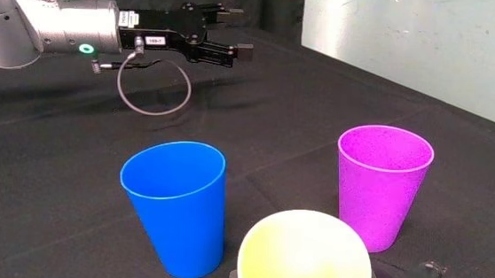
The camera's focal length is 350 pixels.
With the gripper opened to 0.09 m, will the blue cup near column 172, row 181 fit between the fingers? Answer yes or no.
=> yes
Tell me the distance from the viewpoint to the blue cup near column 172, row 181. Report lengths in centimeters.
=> 24.9 cm
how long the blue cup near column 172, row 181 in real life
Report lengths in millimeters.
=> 92 mm
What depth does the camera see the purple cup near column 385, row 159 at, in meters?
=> 0.274 m
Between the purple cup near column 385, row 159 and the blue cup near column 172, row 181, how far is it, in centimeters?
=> 16.2 cm
